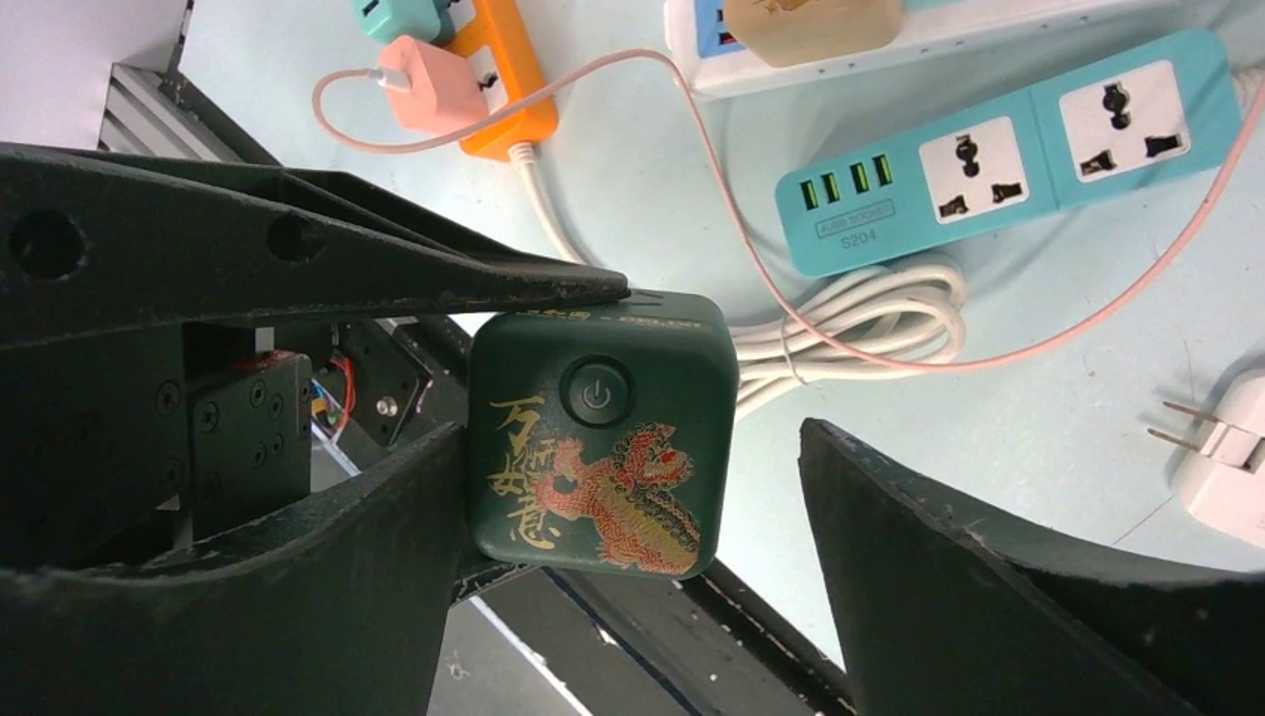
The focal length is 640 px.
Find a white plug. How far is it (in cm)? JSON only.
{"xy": [1223, 466], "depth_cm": 24.3}
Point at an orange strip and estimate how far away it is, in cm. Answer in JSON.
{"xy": [500, 90], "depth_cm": 33.8}
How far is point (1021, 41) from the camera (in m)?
0.257
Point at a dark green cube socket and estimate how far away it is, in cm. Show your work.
Position in the image: (601, 446)
Opposite edges: (469, 418), (729, 440)
Size in the image = √((729 - 469)² + (440 - 418)²) = 261 px
Actual size ≈ 5.4 cm
Distance = focal length · actual size / size in the image = 640 · 5.4 / 261 = 13.2 cm
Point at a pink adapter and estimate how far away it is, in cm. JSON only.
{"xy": [425, 82], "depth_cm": 30.9}
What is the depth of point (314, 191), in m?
0.138
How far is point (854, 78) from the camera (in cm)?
29.1
